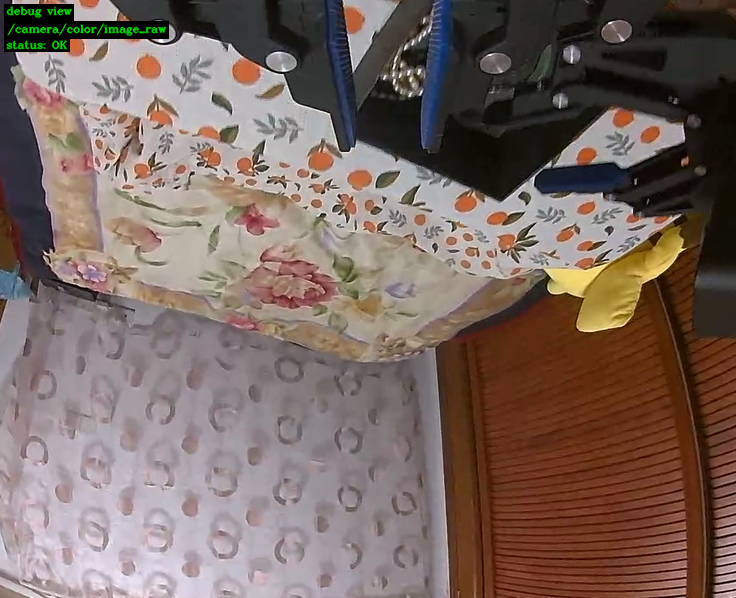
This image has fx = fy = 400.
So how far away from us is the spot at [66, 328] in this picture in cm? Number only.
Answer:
154.6
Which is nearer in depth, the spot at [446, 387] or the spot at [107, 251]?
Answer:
spot at [107, 251]
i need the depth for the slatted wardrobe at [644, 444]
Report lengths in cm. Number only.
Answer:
70.9
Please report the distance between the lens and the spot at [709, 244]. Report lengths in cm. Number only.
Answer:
8.3
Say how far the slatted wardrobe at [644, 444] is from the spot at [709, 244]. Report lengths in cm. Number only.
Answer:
89.7
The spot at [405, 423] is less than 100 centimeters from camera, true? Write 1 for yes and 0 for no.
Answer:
0
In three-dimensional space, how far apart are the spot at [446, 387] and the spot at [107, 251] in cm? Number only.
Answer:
173.0
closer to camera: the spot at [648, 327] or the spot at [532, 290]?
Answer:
spot at [648, 327]
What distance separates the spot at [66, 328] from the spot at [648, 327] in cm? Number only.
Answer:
227.9
